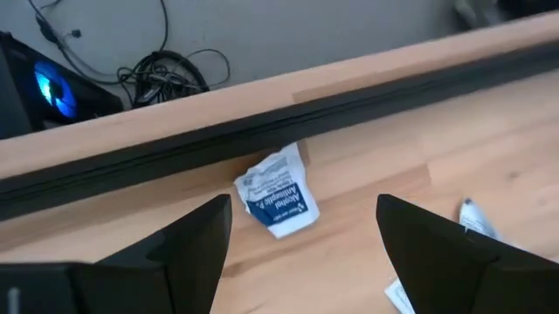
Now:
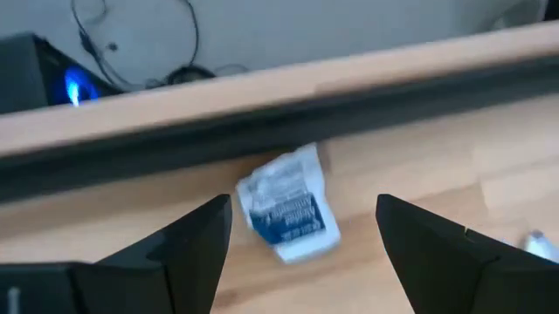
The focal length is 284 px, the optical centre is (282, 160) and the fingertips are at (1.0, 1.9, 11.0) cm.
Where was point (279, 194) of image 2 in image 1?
[269, 186]
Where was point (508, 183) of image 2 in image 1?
[448, 163]
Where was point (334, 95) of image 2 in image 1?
[310, 101]
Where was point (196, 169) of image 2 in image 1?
[196, 170]
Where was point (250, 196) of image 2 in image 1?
[246, 189]
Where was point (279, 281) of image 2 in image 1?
[274, 253]
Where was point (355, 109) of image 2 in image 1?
[327, 114]
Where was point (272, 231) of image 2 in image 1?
[266, 215]
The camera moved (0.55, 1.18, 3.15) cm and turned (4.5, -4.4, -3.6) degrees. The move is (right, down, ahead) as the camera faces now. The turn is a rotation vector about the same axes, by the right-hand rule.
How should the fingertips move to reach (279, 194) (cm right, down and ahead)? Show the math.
Match in image 1: (269, 186)
Lens distortion: small, but there's too little parallax to triangulate reliably
Estimated depth ~ 13.2 cm
Right of the camera = (x - centre x) * depth / focal length = (279 - 282) * 13.2 / 284 = -0.1 cm
Down from the camera = (y - centre y) * depth / focal length = (194 - 160) * 13.2 / 284 = 1.6 cm
Offset = (right, down, depth) - fingertips = (-0.1, 1.6, 13.2) - (1.0, 1.9, 11.0) = (-1.1, -0.3, 2.2) cm
Would the fingertips close on that exact spot? no
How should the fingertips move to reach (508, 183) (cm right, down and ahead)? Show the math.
Match in image 1: (448, 163)
Lens distortion: small
With the camera's turn undone = (448, 163) rotated by (-4.5, 4.4, 3.6) degrees = (478, 198)
Disparity in x = 478 - 508 = -30 px
Pixels from centre = 478 - 282 = 196 px
Depth = (focal length * move right - pixels from centre * move ahead) / disparity = (284 * 0.55 - 196 * 3.15) / (-30) = (156.2 - 617.4) / (-30) = -461.2 / (-30) = 15.4 cm
Right of the camera ~ 12.5 cm
Down from the camera ~ 1.3 cm
Offset = (right, down, depth) - fingertips = (12.5, 1.3, 15.4) - (1.0, 1.9, 11.0) = (11.5, -0.6, 4.4) cm
Would the fingertips close on that exact spot? no
